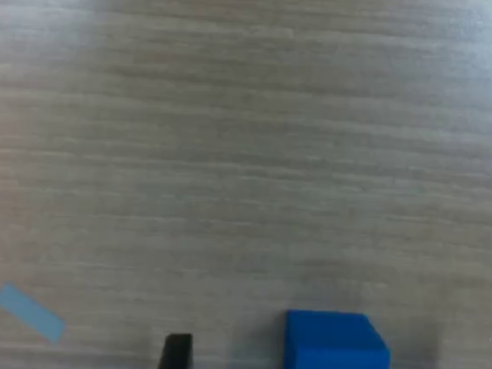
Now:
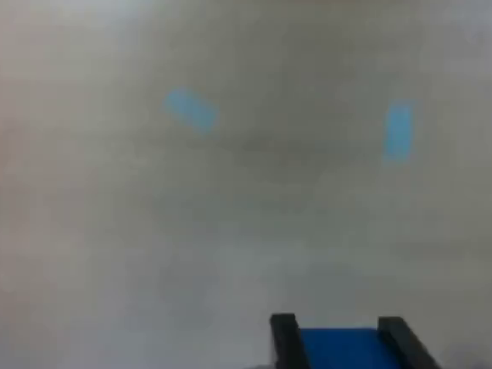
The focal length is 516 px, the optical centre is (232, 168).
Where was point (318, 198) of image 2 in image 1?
out of view
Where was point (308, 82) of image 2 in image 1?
[195, 281]
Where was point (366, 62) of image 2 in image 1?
[275, 256]
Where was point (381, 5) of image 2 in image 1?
[291, 184]
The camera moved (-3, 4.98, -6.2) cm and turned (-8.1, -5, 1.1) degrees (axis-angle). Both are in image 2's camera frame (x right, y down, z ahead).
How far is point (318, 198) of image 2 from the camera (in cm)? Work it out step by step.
In image 1: out of view, so can't triangulate
Estimated depth ≈ 24.5 cm
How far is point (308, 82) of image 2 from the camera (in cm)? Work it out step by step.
In image 1: (195, 281)
Lens distortion: small
With the camera's turn undone = (195, 281) rotated by (8.1, 5, -1.1) degrees = (242, 206)
Shift in y = 206 - 82 = 124 px
Pixels from centre = 206 - 168 = 38 px
Depth = (focal length * move down - pixels from centre * move ahead) / shift = (516 * 4.98 - 38 * (-6.2)) / 124 = (2569.68 - (-235.6)) / 124 = 2805.28 / 124 = 22.6 cm
